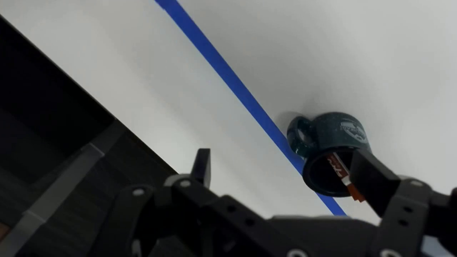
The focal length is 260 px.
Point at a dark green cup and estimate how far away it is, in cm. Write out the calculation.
Position in the image: (327, 135)
Opposite edges: (325, 113), (335, 196)
Size in the image = √((335 − 325)² + (196 − 113)²) = 84 px
Physical size ≈ 12.8 cm
Distance from the camera = focal length × physical size / size in the image = 260 × 12.8 / 84 = 39.6 cm
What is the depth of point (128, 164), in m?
1.88
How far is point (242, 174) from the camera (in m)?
0.55
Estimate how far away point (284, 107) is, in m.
0.43
